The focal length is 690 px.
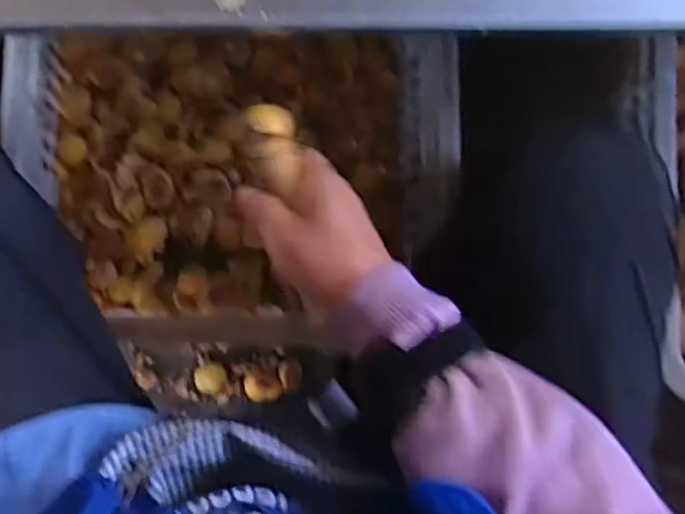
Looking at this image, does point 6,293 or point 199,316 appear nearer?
point 6,293

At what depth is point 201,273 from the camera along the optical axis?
0.602 metres

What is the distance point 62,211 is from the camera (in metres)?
0.609

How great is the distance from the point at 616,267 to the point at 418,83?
29.4 centimetres

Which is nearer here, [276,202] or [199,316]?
[276,202]

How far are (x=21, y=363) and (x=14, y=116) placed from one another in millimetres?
245

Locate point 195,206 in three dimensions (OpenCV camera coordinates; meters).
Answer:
(-0.133, -0.046, 0.599)

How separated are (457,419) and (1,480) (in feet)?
0.719

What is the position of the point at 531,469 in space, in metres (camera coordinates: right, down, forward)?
(0.080, 0.090, 0.323)

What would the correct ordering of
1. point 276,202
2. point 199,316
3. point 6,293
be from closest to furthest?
1. point 6,293
2. point 276,202
3. point 199,316

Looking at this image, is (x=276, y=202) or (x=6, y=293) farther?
(x=276, y=202)

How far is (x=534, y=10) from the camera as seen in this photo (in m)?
0.374

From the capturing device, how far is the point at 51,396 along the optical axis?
1.163 feet

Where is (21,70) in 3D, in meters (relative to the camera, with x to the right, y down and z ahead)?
(-0.251, -0.146, 0.498)

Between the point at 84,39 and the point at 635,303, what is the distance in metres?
0.486

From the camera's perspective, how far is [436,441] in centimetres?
33.7

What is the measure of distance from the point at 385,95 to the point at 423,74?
116 mm

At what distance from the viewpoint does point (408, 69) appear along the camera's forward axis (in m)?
0.626

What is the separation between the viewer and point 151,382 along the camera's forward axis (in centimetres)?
76.9

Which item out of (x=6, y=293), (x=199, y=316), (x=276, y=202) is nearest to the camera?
(x=6, y=293)

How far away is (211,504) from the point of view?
35.6 cm

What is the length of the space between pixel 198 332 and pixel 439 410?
29.0 centimetres

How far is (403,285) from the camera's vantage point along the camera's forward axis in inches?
13.94
